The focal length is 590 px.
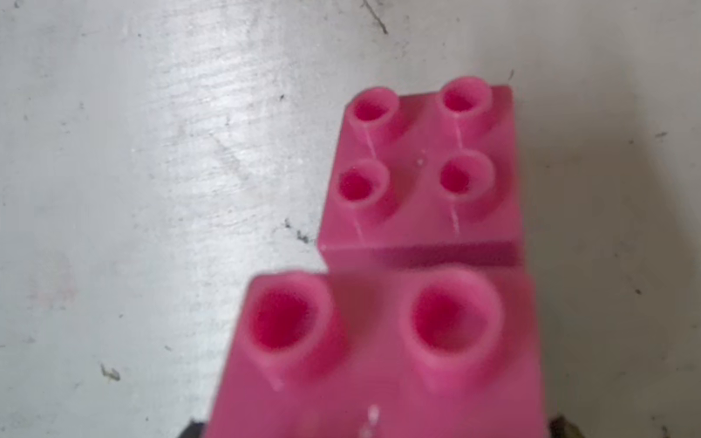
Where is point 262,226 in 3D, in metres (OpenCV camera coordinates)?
(-0.023, 0.001, 0.161)

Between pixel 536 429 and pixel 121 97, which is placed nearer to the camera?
pixel 536 429

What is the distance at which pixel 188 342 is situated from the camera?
0.168 meters

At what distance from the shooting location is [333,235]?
87mm

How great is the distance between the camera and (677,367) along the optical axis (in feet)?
0.451

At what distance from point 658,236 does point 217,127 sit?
0.116 metres

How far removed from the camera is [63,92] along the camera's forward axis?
174 millimetres

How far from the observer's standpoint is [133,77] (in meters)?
0.169

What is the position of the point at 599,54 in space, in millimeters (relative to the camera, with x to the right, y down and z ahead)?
(62, -38, 137)

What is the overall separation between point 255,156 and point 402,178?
0.079 metres

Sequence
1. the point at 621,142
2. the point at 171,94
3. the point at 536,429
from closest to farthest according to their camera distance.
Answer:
1. the point at 536,429
2. the point at 621,142
3. the point at 171,94

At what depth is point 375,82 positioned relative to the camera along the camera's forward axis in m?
0.151

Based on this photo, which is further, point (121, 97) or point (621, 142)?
point (121, 97)

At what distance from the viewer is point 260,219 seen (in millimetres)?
161

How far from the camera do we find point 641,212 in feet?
0.450

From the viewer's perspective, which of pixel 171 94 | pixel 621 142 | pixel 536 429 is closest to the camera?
pixel 536 429

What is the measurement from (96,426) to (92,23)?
0.349 ft

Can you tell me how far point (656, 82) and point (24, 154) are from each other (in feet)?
0.577

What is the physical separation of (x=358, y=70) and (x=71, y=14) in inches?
3.55

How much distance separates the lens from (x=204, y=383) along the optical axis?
0.167m

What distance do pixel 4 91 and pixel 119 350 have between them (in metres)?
0.080

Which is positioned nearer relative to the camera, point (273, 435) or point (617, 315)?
point (273, 435)

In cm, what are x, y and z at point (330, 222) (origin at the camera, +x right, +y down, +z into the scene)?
(-0.3, 0.0, 8.8)
